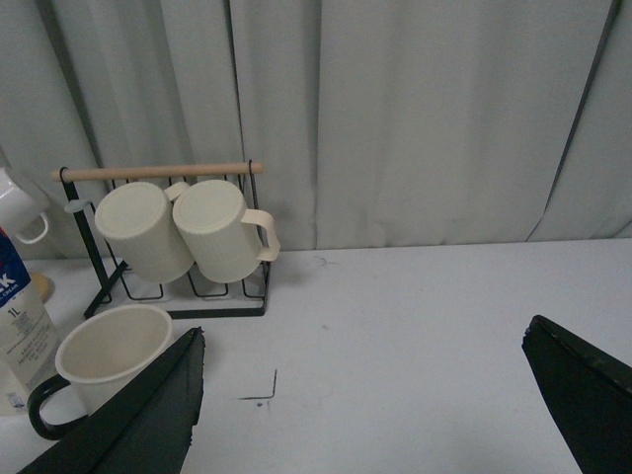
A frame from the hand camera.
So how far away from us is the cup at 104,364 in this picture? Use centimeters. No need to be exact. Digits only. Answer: 38
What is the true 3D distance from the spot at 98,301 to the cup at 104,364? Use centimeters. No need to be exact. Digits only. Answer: 17
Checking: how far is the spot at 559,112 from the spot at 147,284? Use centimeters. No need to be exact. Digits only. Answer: 59
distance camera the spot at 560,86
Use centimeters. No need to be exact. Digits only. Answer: 47
